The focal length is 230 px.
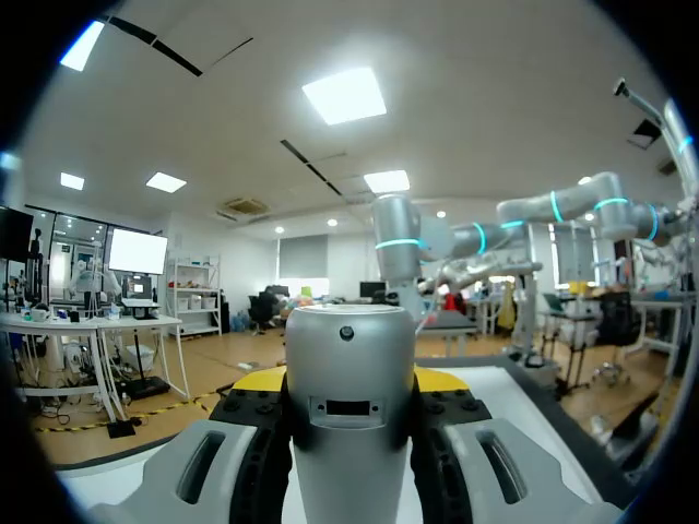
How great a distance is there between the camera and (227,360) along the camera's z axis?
2722mm

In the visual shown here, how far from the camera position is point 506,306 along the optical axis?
3.530m

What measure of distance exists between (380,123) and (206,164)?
2.245m

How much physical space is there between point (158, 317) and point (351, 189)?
3.236m

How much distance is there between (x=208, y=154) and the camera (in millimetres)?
2173

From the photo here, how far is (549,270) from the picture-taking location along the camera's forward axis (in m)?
4.178

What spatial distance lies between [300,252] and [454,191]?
4.032 m

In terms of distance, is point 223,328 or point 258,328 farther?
point 258,328

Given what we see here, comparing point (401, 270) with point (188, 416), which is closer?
point (401, 270)

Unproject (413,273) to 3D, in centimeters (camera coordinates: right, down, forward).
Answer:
(12.4, 0.7, 48.1)

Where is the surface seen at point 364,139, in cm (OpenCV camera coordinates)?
(10.5, -145.6, 227.8)

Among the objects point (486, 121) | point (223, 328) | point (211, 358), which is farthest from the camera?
point (223, 328)

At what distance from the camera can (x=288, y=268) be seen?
19.630 feet

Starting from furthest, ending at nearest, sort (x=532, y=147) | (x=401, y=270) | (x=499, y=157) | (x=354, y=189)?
(x=354, y=189), (x=499, y=157), (x=532, y=147), (x=401, y=270)

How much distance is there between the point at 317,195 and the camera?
151.76 inches

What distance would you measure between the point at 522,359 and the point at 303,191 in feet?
12.515

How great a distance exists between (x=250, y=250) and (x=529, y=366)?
20.063ft

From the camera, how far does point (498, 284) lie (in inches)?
174.25

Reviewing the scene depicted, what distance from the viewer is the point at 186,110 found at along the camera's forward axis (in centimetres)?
135.8

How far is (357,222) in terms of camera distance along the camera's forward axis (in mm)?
5002

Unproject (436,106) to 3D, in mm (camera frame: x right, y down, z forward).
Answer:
(763, -1536, 1672)

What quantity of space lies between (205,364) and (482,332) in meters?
4.927

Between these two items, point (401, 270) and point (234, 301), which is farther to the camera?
point (234, 301)
